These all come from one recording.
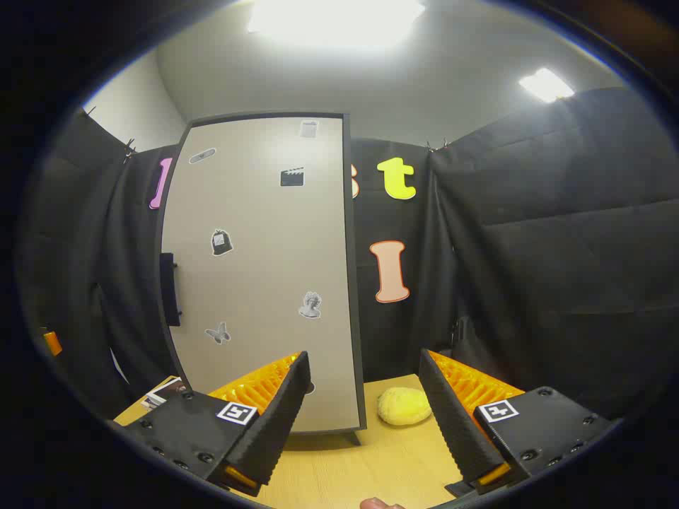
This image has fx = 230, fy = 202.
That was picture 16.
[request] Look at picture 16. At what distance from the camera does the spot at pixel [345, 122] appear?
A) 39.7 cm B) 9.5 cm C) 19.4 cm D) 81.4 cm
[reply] A
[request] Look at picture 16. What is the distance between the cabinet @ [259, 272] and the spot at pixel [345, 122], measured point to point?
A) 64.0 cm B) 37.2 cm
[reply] B
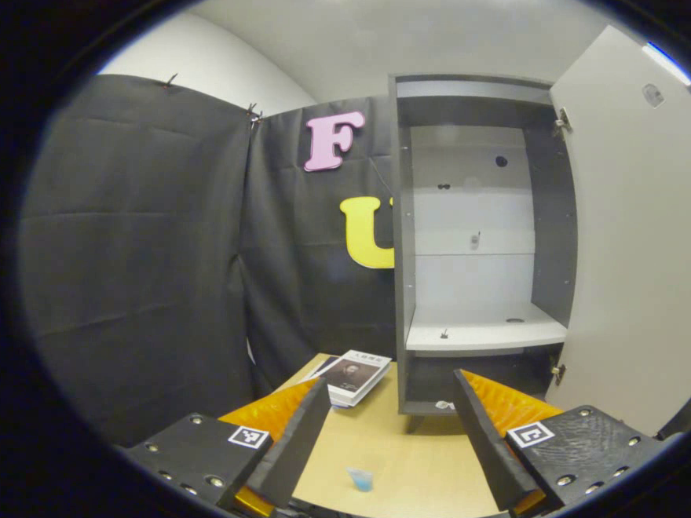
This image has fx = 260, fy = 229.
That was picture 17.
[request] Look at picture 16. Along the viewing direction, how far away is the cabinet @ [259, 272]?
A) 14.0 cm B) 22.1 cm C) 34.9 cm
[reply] C
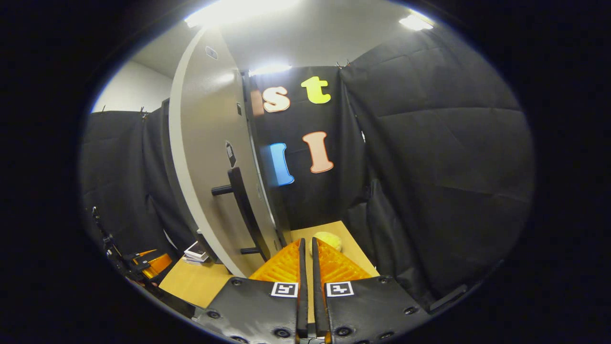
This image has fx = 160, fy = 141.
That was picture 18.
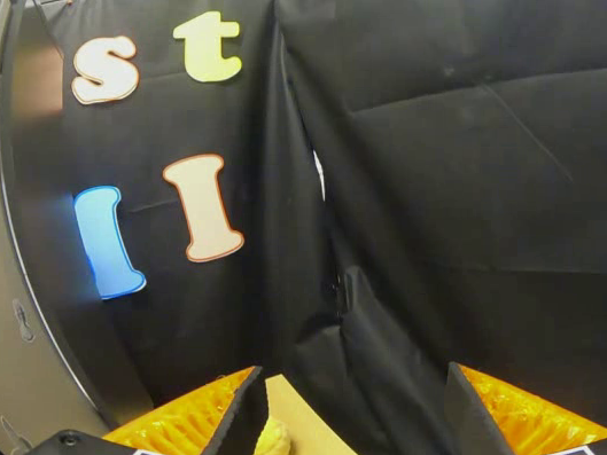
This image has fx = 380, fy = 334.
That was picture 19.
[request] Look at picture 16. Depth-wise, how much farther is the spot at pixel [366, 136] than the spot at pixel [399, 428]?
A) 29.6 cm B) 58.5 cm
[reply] B
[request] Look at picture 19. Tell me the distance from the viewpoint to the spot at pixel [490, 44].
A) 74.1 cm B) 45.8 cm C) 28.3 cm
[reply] B
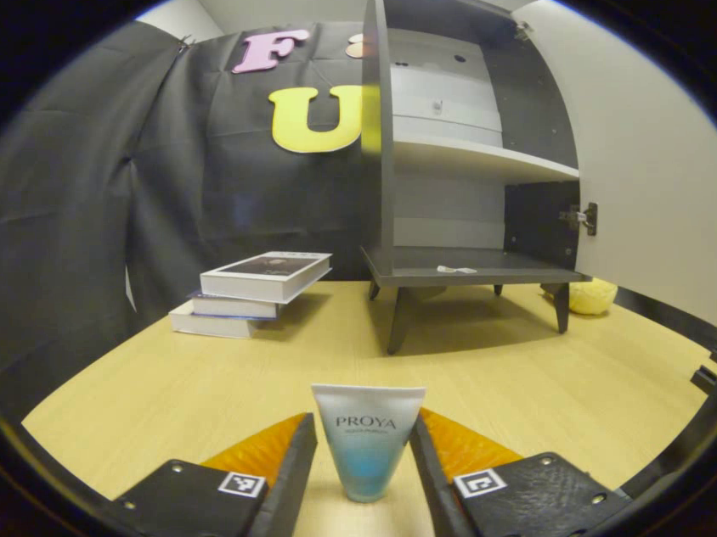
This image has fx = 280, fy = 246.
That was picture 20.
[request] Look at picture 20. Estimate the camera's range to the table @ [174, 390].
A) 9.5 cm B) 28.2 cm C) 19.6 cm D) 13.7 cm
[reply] B
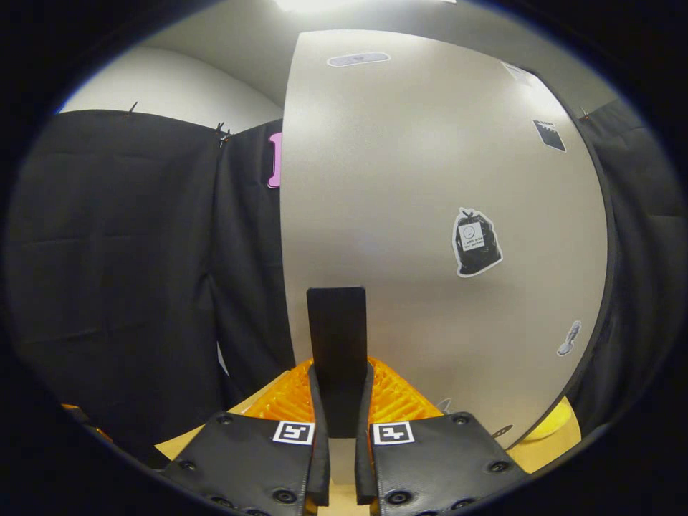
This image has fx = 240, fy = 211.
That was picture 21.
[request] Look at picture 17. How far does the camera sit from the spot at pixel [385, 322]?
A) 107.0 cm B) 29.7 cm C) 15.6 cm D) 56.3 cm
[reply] A
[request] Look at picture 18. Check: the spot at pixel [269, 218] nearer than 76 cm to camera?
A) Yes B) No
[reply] A
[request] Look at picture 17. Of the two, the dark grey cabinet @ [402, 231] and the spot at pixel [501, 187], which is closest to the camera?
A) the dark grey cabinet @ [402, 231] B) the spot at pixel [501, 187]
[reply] A
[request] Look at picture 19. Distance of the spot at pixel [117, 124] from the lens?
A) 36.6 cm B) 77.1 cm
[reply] B
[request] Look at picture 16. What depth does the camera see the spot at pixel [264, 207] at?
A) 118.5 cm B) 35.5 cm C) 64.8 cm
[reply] B
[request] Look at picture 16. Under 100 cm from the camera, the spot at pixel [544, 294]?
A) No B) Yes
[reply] B
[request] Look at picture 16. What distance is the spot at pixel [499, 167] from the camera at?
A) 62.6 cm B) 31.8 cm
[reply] A
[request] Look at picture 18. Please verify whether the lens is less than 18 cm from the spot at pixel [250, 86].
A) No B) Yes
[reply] A
